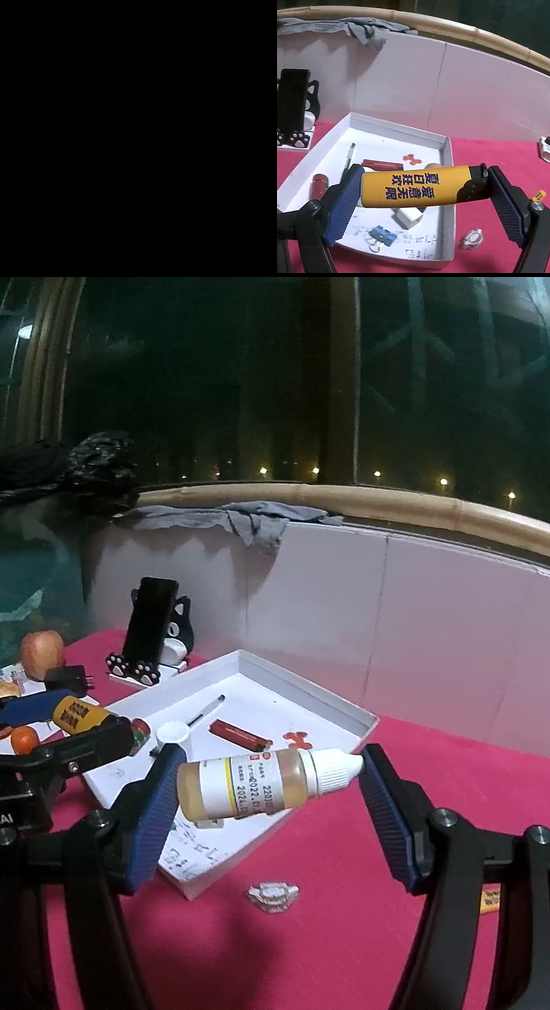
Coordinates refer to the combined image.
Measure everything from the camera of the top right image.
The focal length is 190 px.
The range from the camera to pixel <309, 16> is 320 mm.
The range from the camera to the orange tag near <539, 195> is 332 mm.
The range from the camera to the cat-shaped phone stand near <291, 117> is 329 mm.
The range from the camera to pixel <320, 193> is 243 mm.
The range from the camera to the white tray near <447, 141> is 432 mm.
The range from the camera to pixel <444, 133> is 512 mm.
